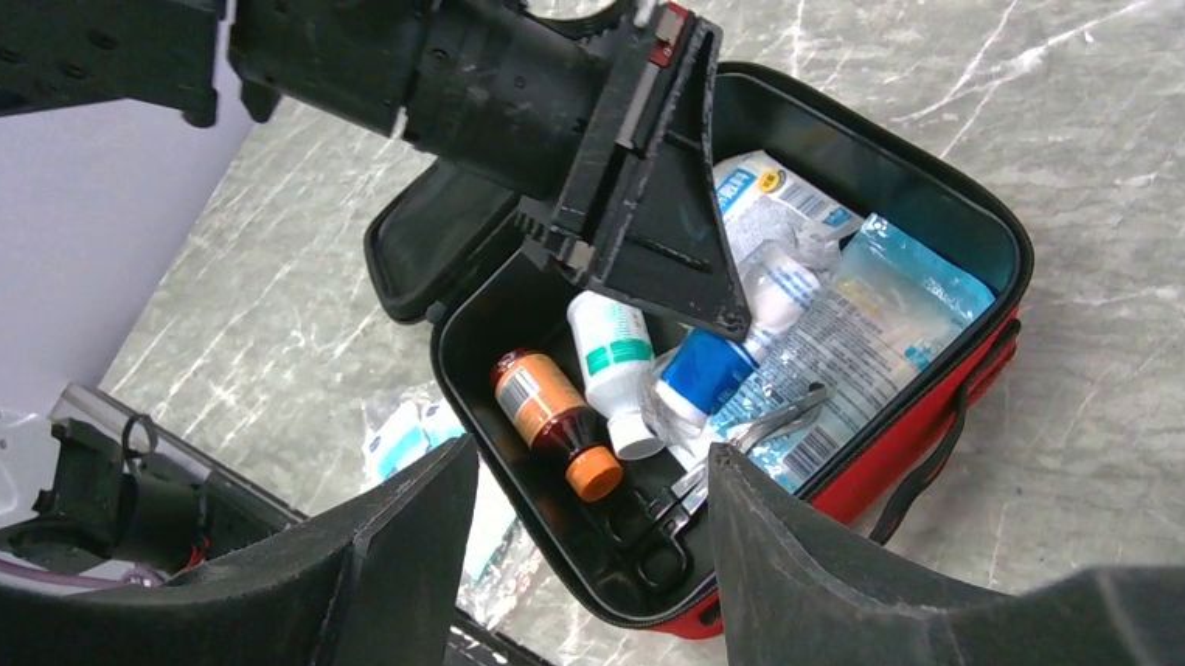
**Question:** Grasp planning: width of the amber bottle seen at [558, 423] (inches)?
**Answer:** around 1.6 inches

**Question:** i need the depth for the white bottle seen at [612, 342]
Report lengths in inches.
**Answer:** around 15.1 inches

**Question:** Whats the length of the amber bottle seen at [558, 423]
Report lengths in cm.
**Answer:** around 10.4 centimetres

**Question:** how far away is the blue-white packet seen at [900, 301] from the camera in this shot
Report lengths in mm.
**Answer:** around 354 millimetres

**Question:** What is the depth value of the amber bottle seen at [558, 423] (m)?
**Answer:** around 0.382 metres

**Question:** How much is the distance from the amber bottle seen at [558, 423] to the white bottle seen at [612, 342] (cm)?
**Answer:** around 5.5 centimetres

